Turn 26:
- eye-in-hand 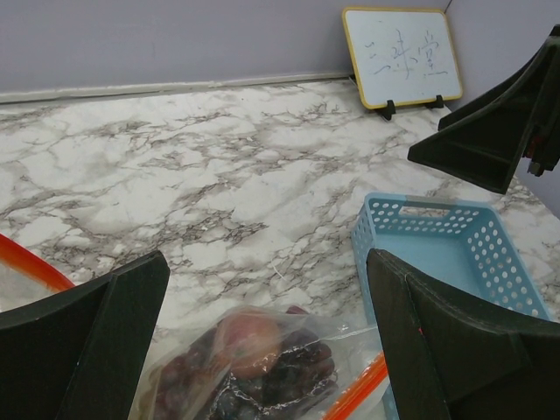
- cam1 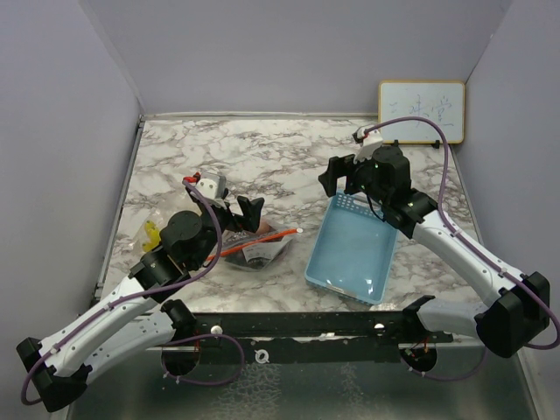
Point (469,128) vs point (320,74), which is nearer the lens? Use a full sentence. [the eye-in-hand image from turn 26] Measured from the camera, the closer of point (469,128) and point (320,74) is point (469,128).
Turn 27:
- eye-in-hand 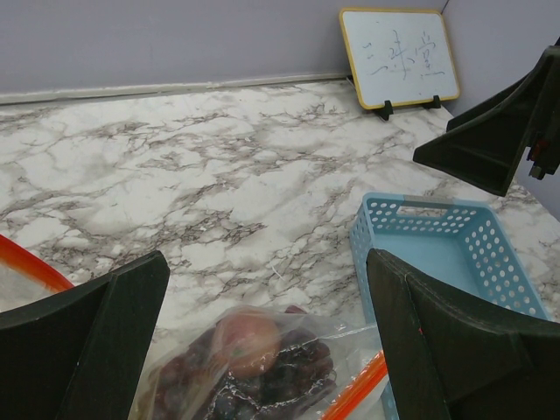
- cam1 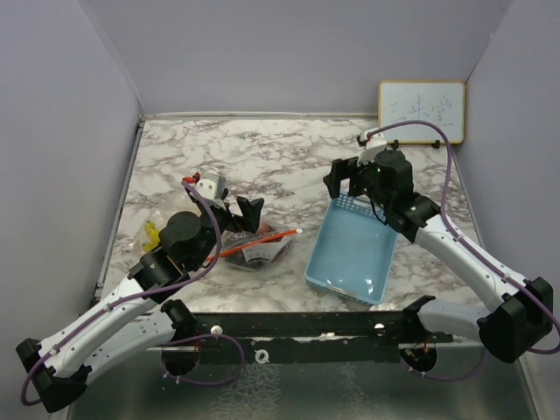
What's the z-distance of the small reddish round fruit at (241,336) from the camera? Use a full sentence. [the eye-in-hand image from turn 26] The image puts the small reddish round fruit at (241,336) at a depth of 27.0 cm.
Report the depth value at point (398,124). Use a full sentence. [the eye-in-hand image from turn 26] The estimated depth of point (398,124) from the camera is 72.9 cm.
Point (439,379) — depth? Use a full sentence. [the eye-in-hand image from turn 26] Along the camera's viewing axis, point (439,379) is 8.4 cm out.
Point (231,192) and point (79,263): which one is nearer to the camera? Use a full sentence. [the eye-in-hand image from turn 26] Comparing point (231,192) with point (79,263), the nearer to the camera is point (79,263).
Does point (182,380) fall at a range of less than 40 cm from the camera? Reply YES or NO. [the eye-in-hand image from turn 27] YES
